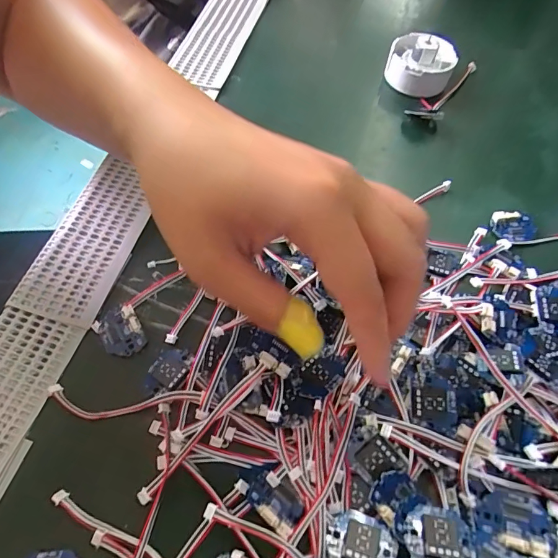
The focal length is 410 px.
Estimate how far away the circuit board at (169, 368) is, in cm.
22.6
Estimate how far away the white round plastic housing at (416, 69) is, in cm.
35.0
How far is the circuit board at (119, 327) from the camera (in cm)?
23.7
